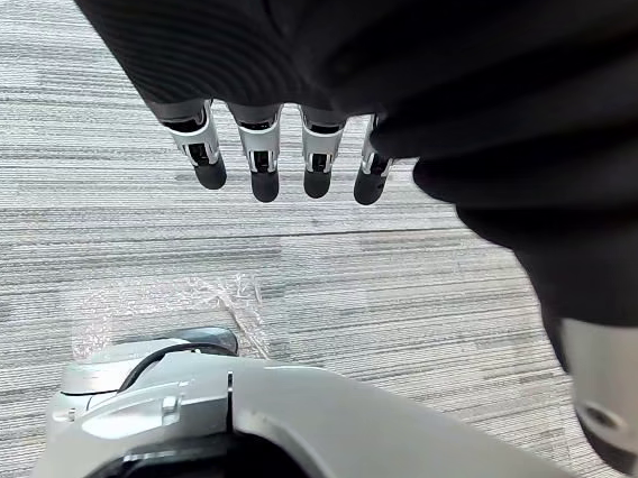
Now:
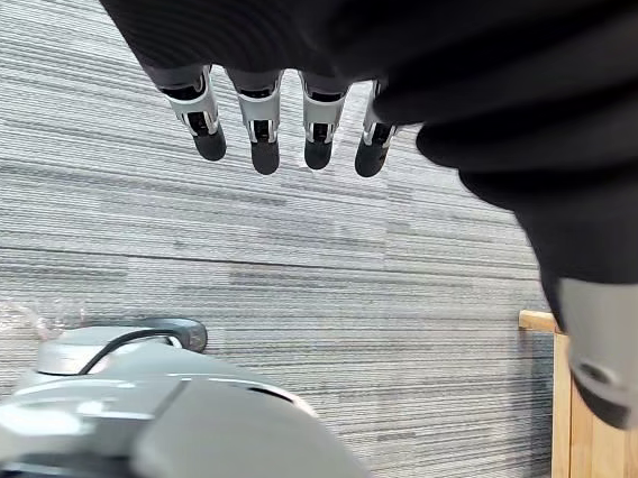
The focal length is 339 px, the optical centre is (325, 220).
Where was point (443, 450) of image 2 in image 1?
hidden
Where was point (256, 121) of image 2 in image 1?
on the gripper
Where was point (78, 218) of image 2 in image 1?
hidden
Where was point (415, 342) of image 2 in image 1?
hidden
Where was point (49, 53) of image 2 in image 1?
hidden
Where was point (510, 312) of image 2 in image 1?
hidden
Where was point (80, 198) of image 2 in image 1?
hidden
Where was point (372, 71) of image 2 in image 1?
on the gripper
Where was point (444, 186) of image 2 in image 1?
hidden
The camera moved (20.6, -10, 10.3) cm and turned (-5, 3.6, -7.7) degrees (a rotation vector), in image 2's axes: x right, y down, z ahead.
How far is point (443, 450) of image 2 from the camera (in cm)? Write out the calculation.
In image 1: hidden, so can't triangulate
Depth ≈ 67.8 cm
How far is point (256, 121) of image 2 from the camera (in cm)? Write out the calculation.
In image 1: it moves with the camera, so can't triangulate
Depth ≈ 15.7 cm
